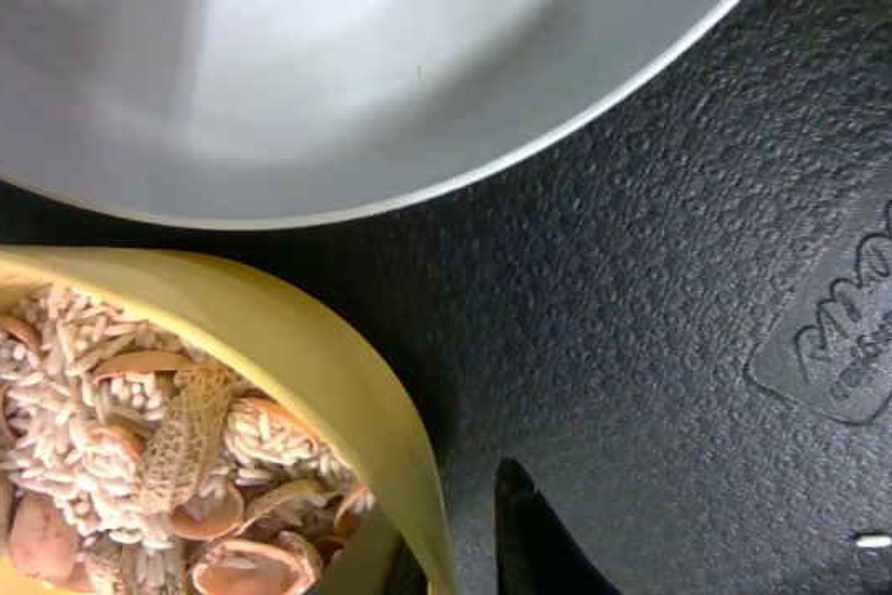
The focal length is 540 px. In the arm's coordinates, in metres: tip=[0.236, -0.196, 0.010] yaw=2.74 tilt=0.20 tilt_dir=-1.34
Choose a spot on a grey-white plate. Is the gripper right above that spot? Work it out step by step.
Grey-white plate: at (319, 83)
Spot straight below the gripper: (472, 434)
Error right in the image: about -0.027 m
Error up in the image: about 0.069 m
Image right, in the arm's axes = (cos(yaw), sin(yaw)) = (cos(2.74), sin(2.74)) = (-0.920, 0.391)
Image up, in the arm's axes = (-sin(yaw), cos(yaw)) = (-0.391, -0.920)
Move = error right * image right + error up * image up = -0.027 * (-0.920, 0.391) + 0.069 * (-0.391, -0.920) = (-0.002, -0.074) m
Target = tip + move = (0.236, -0.196) + (-0.002, -0.074) = (0.234, -0.270) m
Distance to move = sqrt((-0.002)^2 + (-0.074)^2) = 0.074 m
Lined up (within 0.02 m)? 0.074 >= 0.02, so no
